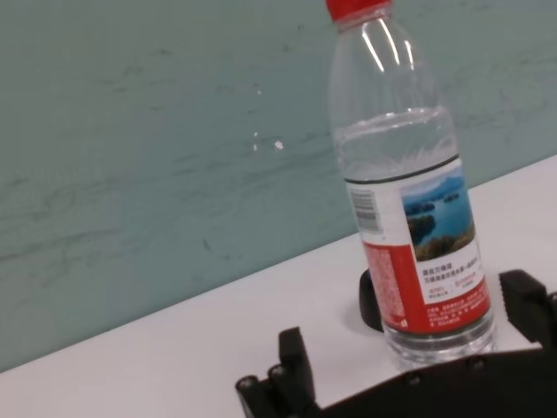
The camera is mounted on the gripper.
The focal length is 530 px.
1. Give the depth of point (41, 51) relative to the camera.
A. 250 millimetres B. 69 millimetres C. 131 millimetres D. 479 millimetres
D
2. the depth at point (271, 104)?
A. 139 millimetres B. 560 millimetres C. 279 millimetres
B
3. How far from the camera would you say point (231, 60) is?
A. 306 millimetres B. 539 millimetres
B
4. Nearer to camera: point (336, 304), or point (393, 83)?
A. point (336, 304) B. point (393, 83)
B
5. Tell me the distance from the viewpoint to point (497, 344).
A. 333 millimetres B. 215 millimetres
A
